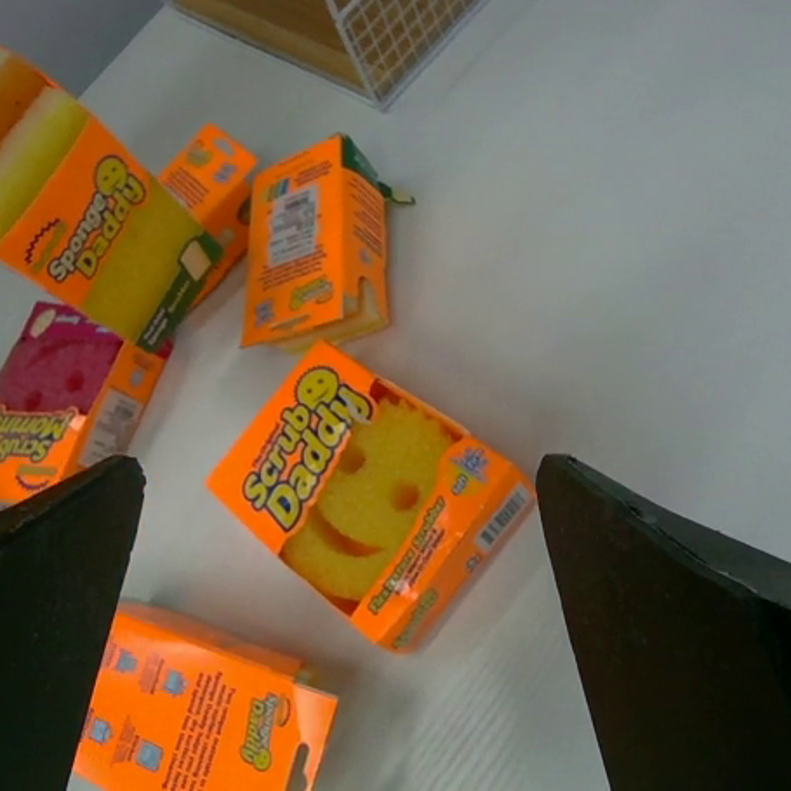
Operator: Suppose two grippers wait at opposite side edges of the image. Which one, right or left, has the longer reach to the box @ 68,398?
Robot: Right.
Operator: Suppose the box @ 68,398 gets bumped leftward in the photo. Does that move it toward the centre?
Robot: No.
